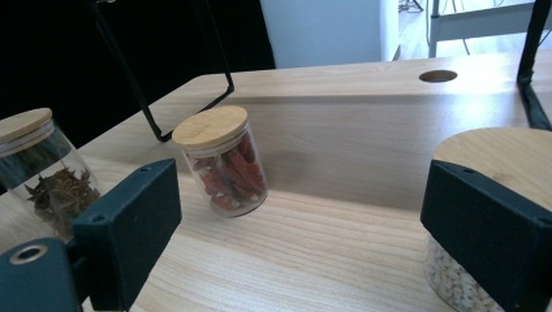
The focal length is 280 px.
<question>Say the depth of the bean jar seen at (500, 156). [cm] Return JSON.</question>
<answer>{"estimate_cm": 13.1}</answer>
<question>what is distance of pixel (499, 16) to the camera
[cm] Return JSON.</question>
<answer>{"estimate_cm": 142.5}</answer>
<question>what depth is pixel (51, 135) at
[cm] Return JSON.</question>
<answer>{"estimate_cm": 25.4}</answer>
<question>Is the distance from the camera to pixel (277, 25) smaller than the distance from the camera to the chilli jar seen at (224, 161)? Return JSON.</question>
<answer>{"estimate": false}</answer>
<question>Which one is less deep in the scene, pixel (419, 69) or pixel (116, 261)? Return JSON.</question>
<answer>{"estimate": "pixel (116, 261)"}</answer>
